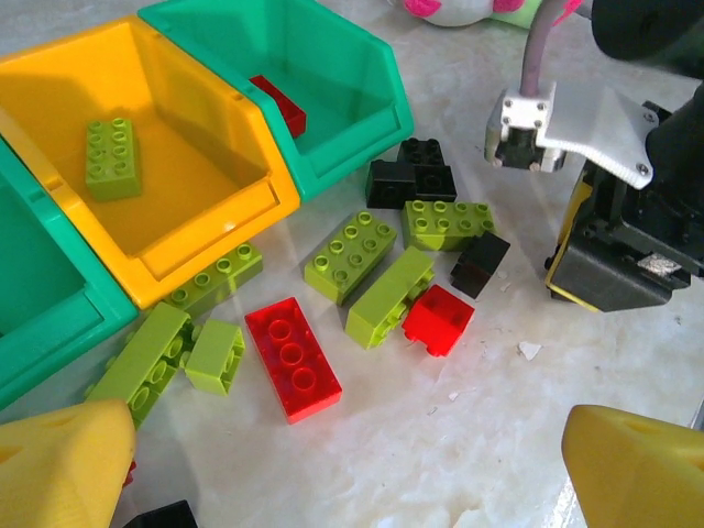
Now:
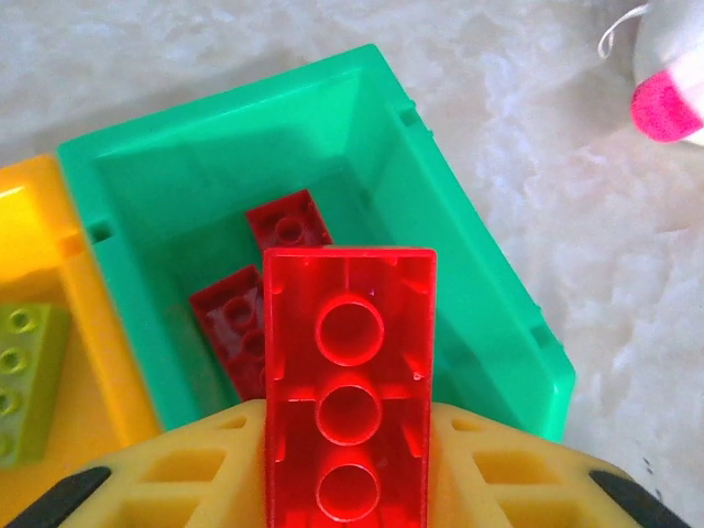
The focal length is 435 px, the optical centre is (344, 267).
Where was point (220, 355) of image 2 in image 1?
hidden
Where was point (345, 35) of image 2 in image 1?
hidden
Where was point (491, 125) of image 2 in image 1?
hidden
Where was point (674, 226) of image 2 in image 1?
[455, 60]
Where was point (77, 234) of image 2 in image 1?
[157, 32]
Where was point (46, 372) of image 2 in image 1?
[135, 149]
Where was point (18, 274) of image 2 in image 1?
[110, 106]
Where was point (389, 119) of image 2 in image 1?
out of view
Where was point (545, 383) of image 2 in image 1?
[379, 52]
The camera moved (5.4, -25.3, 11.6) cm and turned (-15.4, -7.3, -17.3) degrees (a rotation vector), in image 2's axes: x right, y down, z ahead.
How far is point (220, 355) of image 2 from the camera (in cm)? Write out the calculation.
Match in image 1: hidden, so can't triangulate
Depth ≈ 17.6 cm
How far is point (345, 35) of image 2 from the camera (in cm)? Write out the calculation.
Match in image 1: hidden, so can't triangulate
Depth ≈ 26.1 cm
